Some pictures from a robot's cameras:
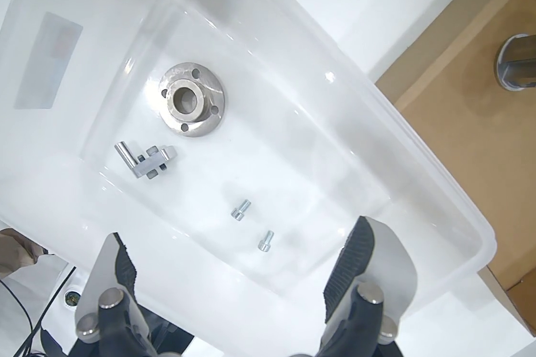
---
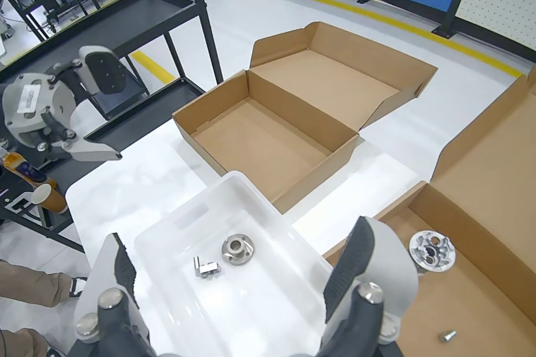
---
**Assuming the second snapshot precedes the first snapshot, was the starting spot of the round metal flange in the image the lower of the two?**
yes

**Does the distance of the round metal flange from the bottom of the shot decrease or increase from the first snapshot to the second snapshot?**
decrease

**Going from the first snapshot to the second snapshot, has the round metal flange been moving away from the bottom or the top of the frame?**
the top

